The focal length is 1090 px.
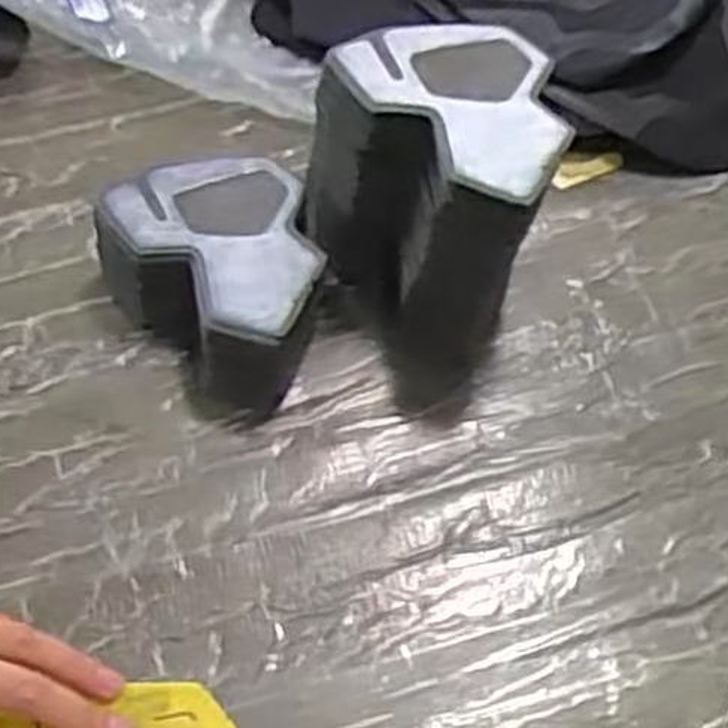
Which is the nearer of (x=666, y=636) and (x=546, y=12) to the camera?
(x=666, y=636)

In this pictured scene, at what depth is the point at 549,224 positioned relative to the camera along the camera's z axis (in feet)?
2.16

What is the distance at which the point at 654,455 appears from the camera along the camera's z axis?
0.58 meters

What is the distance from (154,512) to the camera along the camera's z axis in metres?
0.55

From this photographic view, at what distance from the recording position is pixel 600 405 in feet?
1.96

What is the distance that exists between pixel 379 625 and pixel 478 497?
8.5 cm

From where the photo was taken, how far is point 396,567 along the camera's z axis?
1.772ft

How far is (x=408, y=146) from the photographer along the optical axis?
1.731 ft

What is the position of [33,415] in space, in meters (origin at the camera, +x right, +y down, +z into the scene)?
(-0.174, 0.027, 0.572)

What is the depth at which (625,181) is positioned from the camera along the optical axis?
672 millimetres

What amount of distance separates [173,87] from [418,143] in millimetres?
218

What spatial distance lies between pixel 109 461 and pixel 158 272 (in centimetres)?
10.1

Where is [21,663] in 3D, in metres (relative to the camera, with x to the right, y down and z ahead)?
(-0.137, 0.120, 0.430)

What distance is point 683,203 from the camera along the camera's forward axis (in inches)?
26.34

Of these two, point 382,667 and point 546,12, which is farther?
point 546,12

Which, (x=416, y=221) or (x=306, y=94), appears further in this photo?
(x=306, y=94)

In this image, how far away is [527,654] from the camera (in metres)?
0.53

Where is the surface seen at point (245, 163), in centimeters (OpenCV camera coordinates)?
(-6.3, -10.6, 58.9)

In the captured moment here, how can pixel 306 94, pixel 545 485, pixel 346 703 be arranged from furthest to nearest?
pixel 306 94 > pixel 545 485 > pixel 346 703

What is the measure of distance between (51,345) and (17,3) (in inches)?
9.18

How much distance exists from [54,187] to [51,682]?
1.048 ft

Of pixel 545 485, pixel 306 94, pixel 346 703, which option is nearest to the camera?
pixel 346 703

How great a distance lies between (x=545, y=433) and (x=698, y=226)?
0.17 meters
